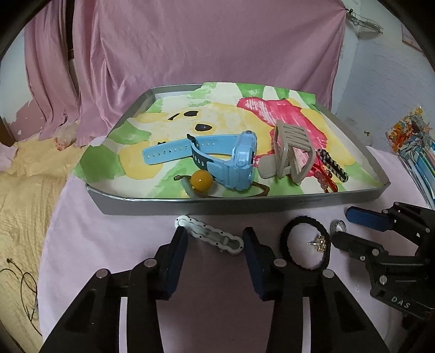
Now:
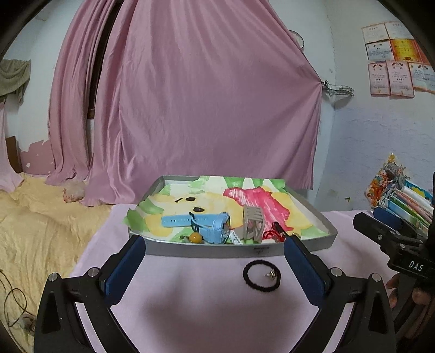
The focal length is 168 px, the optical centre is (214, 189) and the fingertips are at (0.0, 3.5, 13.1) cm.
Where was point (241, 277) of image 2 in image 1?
[278, 248]
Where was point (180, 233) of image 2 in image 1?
[175, 168]
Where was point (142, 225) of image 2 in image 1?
[114, 167]
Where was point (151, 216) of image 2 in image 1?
[131, 147]
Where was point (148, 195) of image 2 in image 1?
[127, 117]
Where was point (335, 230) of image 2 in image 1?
[387, 178]
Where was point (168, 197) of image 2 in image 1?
[159, 115]
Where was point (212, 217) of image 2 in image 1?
[226, 140]
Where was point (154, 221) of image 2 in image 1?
[135, 155]
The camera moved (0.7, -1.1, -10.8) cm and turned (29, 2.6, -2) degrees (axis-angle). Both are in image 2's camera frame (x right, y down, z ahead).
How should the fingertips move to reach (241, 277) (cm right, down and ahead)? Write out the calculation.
In image 1: (278, 248)
Lens distortion: significant, but it mostly cancels in the depth
Corrected for the turn = (278, 248) rotated by (-29, -2.6, 2) degrees = (289, 378)
Parallax in y = 378 − 277 = 101 px
Pixels from centre = 378 − 189 = 189 px
Depth = (focal length × move down − pixels from centre × move ahead) / parallax = (168 × (-1.1) − 189 × (-10.8)) / 101 = (-184.8 − (-2041.2)) / 101 = 1856.4 / 101 = 18.4 cm
Right of the camera ≈ 3.3 cm
Down from the camera ≈ 11.0 cm
From the fingertips = (right, down, depth) − fingertips = (3.3, 11.0, 18.4) − (0.0, 3.5, 13.1) = (3.3, 7.5, 5.3) cm
Between the fingers? no
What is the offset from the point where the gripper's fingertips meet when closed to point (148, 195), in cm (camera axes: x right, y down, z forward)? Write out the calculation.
In image 1: (127, 117)
Lens distortion: too large to triangulate
Depth by eye ≈ 32.0 cm
Right of the camera ≈ -13.4 cm
Down from the camera ≈ 1.2 cm
From the fingertips = (right, down, depth) − fingertips = (-13.4, 1.2, 32.0) − (0.0, 3.5, 13.1) = (-13.4, -2.3, 18.9) cm
Between the fingers? no
